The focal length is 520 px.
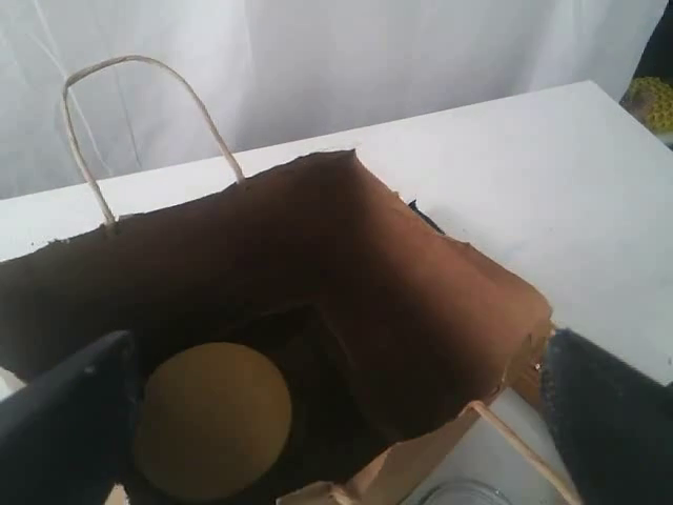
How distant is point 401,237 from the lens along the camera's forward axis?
0.34 m

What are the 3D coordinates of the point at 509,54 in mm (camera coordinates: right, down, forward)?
(265, -265, 792)

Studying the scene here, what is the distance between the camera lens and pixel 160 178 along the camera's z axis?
25.53 inches

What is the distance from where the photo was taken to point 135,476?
283 millimetres

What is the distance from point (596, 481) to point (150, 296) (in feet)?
0.92

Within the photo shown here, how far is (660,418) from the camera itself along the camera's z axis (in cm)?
8.0

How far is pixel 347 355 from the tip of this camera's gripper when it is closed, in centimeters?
34.2

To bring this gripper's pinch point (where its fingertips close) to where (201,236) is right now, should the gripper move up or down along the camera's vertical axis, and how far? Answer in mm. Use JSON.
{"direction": "up", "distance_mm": 28}

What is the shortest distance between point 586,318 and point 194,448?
439mm

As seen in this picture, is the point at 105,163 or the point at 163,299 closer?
the point at 163,299

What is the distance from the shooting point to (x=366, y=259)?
0.38 m

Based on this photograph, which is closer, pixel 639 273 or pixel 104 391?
pixel 104 391

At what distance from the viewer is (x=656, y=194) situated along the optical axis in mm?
699

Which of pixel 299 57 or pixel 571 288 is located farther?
pixel 299 57

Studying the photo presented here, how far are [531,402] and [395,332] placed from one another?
180 mm

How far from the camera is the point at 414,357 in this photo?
1.275 feet

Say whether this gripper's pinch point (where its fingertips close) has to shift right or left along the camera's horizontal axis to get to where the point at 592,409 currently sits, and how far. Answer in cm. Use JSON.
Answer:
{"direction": "right", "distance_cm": 4.7}

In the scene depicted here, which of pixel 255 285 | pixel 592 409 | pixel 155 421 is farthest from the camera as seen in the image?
pixel 255 285

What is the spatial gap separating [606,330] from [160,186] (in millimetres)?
533

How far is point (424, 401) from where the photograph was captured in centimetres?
39.2

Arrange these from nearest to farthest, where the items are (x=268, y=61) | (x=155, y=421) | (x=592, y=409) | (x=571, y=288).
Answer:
(x=592, y=409) < (x=155, y=421) < (x=571, y=288) < (x=268, y=61)

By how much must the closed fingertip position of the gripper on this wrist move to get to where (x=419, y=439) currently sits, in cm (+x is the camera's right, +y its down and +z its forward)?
(3.2, 5.1, 8.7)

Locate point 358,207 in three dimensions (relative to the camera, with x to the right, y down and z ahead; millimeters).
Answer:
(16, -15, 356)

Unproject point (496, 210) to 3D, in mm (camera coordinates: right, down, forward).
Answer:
(204, -23, 655)

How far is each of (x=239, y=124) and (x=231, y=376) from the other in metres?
0.49

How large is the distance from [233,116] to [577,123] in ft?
1.68

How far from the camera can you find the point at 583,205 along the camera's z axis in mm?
673
